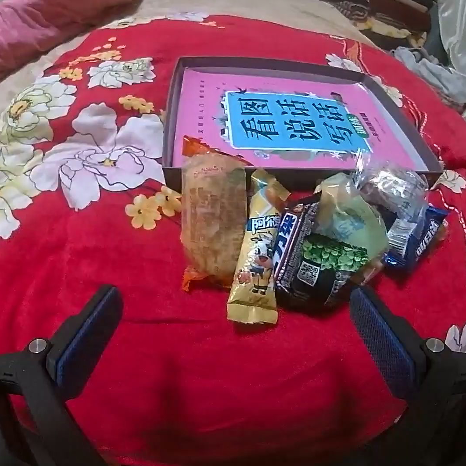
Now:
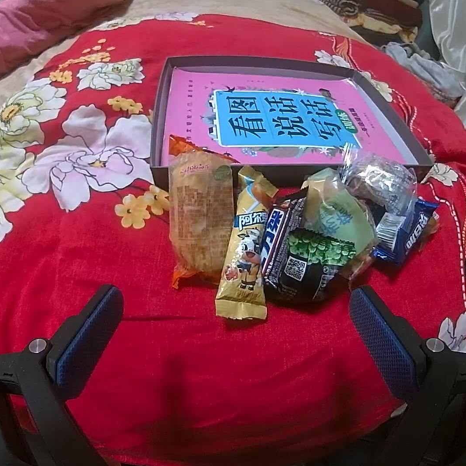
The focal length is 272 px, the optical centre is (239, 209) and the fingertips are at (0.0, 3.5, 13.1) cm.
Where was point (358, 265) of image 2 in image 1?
[369, 271]
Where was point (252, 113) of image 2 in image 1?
[264, 115]
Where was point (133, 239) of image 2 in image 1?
[143, 240]
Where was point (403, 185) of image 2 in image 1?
[415, 191]
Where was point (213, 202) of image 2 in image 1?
[227, 205]
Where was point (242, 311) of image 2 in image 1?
[253, 315]
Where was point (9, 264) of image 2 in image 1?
[15, 262]
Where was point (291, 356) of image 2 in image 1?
[300, 362]
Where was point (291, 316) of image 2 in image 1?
[302, 321]
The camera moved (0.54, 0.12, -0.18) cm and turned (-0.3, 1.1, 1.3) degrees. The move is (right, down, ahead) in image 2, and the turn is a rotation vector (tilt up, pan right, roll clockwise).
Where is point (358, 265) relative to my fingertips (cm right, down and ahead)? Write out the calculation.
In image 1: (369, 271)
Lens distortion: too large to triangulate
Depth by eye ≈ 17.2 cm
Right of the camera ≈ 8.2 cm
Down from the camera ≈ 3.9 cm
Offset = (right, down, depth) − fingertips = (8.2, 3.9, 17.2) − (0.0, 3.5, 13.1) = (8.2, 0.4, 4.1) cm
Between the fingers? no
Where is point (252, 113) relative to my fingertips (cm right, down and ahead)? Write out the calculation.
In image 1: (264, 115)
Lens distortion: small
With the camera's turn undone = (264, 115) rotated by (0.3, -1.1, -1.3) degrees = (257, 113)
Shift in x = 257 − 252 = 5 px, too small to triangulate
Depth by eye ≈ 30.9 cm
Right of the camera ≈ 1.6 cm
Down from the camera ≈ -11.4 cm
Offset = (right, down, depth) − fingertips = (1.6, -11.4, 30.9) − (0.0, 3.5, 13.1) = (1.6, -14.9, 17.8) cm
Between the fingers? no
